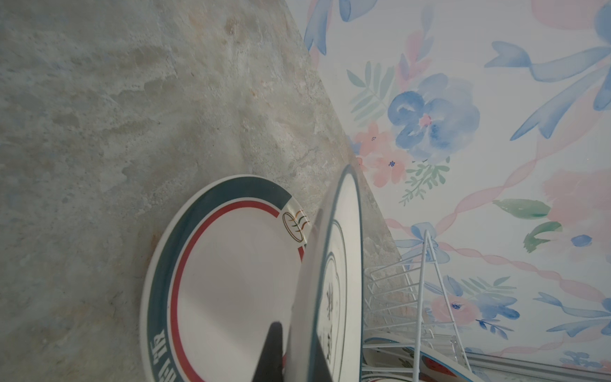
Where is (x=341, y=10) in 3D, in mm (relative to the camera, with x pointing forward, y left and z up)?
(397, -57, 273)

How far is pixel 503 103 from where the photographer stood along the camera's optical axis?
1.327 feet

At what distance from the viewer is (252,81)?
287 mm

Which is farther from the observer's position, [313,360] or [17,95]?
[17,95]

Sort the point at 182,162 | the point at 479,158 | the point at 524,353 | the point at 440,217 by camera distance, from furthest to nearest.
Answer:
the point at 524,353 → the point at 440,217 → the point at 479,158 → the point at 182,162

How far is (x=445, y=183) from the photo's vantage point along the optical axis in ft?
1.67

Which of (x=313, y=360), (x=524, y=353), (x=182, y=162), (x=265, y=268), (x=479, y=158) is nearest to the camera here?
(x=313, y=360)

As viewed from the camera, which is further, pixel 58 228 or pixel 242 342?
pixel 242 342

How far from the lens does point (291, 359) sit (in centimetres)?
7.0

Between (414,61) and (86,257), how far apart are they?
0.48m

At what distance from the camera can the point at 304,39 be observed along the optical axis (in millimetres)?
437

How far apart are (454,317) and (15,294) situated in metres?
0.93

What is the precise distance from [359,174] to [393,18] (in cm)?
25.4

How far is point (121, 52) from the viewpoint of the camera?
6.71 inches

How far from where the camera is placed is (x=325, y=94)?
17.76 inches

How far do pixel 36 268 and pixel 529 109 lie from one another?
592 mm

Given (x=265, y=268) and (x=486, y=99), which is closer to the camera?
(x=265, y=268)

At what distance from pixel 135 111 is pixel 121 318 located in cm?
13.4

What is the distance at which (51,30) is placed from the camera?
139 mm

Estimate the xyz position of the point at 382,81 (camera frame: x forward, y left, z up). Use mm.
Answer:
(438, -135, 182)

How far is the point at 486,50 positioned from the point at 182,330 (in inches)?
19.77

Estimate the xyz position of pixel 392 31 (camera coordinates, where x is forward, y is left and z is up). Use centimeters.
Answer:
(39.3, -13.7, 23.7)

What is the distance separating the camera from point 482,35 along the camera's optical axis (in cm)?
36.7
